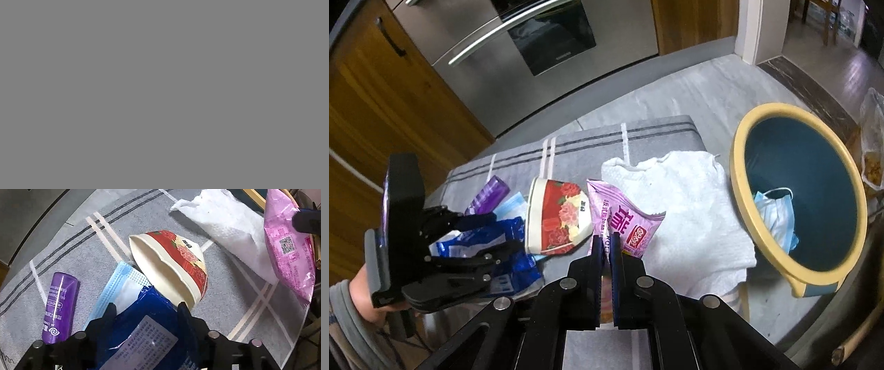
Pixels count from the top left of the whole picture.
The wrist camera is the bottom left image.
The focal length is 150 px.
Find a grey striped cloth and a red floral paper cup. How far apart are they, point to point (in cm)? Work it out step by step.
Grey striped cloth: pixel (79, 256), depth: about 19.1 cm
Red floral paper cup: pixel (172, 261), depth: about 13.7 cm
Offset across the image: about 11.5 cm
Depth offset = 19.1 - 13.7 = 5.4 cm
Total distance = sqrt(offset across the image^2 + depth offset^2) = sqrt(11.5^2 + 5.4^2) = 12.7 cm
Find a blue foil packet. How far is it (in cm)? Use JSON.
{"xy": [143, 344], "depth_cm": 11.4}
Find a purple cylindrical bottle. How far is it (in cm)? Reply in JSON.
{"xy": [60, 308], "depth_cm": 14.1}
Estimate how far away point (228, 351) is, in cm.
6.0
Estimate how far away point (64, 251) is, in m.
0.193
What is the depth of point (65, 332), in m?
0.142
